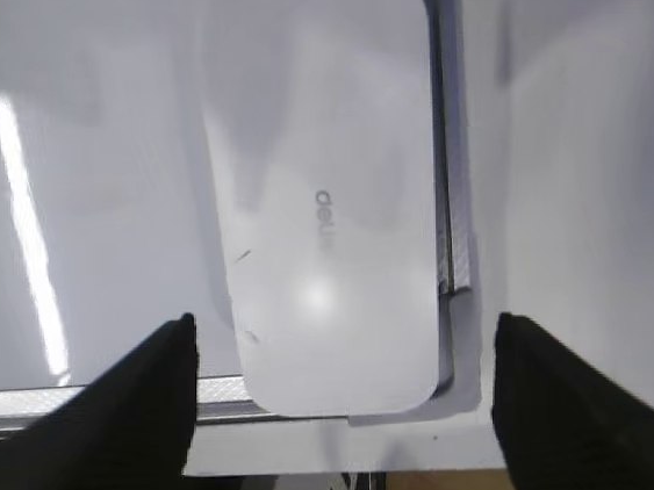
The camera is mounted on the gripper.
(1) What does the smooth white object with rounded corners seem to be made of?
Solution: Smooth plastic, it seems
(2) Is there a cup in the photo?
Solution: No, there is no cup in view.
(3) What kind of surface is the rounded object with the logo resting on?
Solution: It rests on a glossy, pale panel with a metallic-looking edge, which lies on a light surface.
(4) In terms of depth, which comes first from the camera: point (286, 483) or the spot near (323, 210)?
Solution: The spot near (323, 210).
